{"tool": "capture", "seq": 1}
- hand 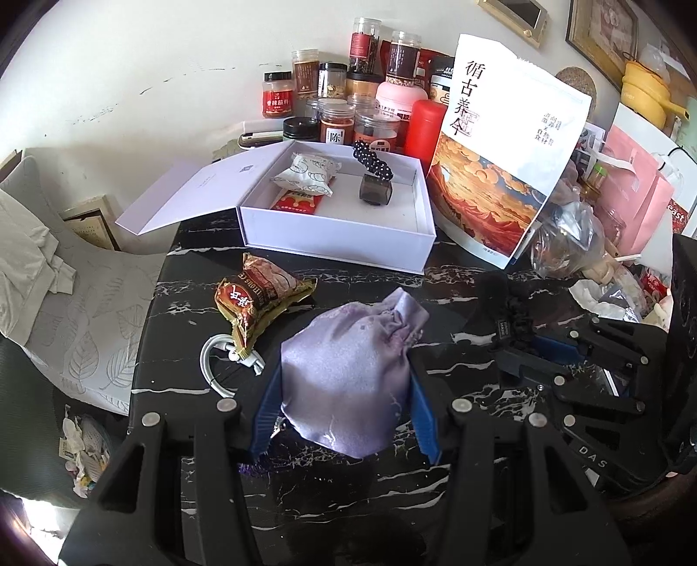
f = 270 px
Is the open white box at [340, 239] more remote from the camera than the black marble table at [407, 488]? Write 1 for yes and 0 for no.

1

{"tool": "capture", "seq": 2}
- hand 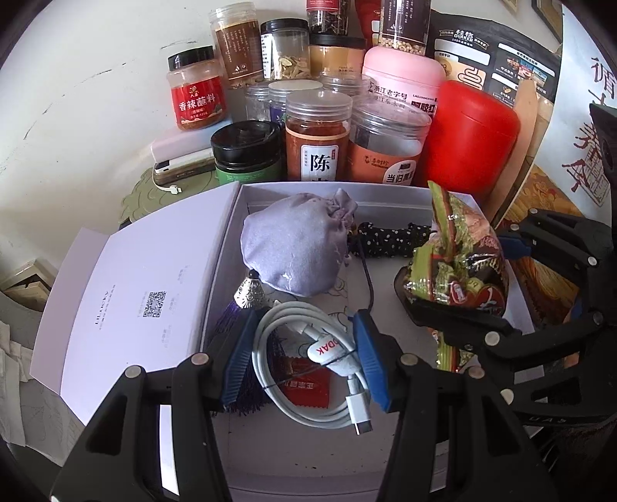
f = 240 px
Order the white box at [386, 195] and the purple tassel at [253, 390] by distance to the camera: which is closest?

the purple tassel

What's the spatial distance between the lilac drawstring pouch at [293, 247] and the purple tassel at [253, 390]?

approximately 9.8cm

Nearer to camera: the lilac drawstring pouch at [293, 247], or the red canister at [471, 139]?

the lilac drawstring pouch

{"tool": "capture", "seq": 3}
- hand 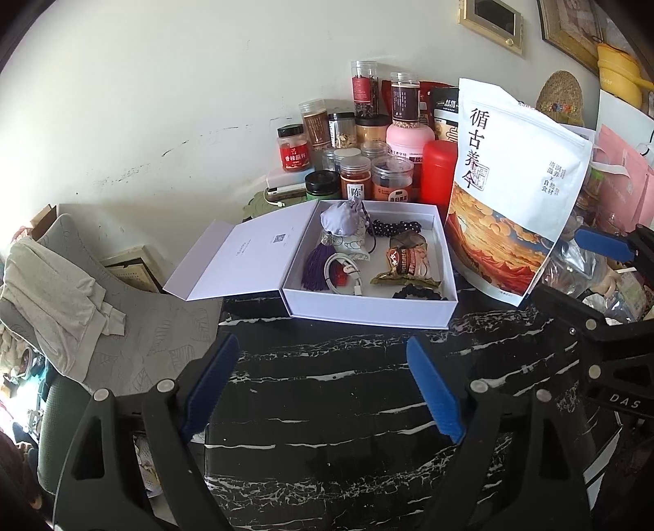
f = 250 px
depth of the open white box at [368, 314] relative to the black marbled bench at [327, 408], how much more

approximately 6.2cm

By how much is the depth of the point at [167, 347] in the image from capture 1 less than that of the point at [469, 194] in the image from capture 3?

8.5cm

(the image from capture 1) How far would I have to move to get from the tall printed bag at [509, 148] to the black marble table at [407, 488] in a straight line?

approximately 37.1cm

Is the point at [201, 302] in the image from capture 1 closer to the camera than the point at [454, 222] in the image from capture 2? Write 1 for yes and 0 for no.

0

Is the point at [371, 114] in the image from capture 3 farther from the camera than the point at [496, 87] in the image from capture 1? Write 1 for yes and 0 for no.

1

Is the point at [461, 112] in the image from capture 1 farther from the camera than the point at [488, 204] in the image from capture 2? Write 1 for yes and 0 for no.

1

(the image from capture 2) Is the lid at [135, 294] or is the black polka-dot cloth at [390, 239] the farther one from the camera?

the black polka-dot cloth

